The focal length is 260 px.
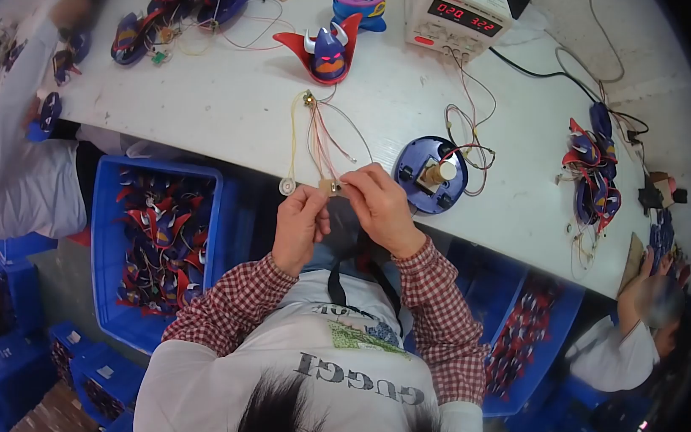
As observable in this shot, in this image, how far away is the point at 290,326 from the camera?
25.8cm

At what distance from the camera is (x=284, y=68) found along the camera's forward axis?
1.150 ft

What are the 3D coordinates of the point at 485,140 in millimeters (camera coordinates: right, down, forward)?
(243, -127, 388)

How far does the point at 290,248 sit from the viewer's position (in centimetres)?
32.9

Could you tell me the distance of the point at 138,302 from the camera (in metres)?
0.56

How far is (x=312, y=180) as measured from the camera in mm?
369

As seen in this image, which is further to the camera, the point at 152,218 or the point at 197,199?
the point at 197,199

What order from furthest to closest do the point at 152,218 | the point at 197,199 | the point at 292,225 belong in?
the point at 197,199 → the point at 152,218 → the point at 292,225

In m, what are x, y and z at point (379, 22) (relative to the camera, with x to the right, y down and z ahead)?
(0.066, -0.323, 0.345)

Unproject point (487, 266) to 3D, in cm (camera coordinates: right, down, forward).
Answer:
(46.0, 15.9, 73.9)

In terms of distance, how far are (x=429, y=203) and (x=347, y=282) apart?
194 millimetres

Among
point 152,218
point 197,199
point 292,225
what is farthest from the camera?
point 197,199

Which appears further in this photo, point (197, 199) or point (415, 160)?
point (197, 199)

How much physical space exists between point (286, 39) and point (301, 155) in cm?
17.5

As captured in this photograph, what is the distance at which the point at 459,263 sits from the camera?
81.4 cm

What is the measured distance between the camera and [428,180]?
0.35 metres

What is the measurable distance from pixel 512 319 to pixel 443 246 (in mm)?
378

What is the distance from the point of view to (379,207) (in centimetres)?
30.2

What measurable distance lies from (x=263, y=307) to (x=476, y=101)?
48.3 centimetres

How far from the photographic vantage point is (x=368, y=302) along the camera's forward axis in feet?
1.39

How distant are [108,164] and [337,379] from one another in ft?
2.44

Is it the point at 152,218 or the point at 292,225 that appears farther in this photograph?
the point at 152,218

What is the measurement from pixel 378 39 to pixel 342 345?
0.45 meters
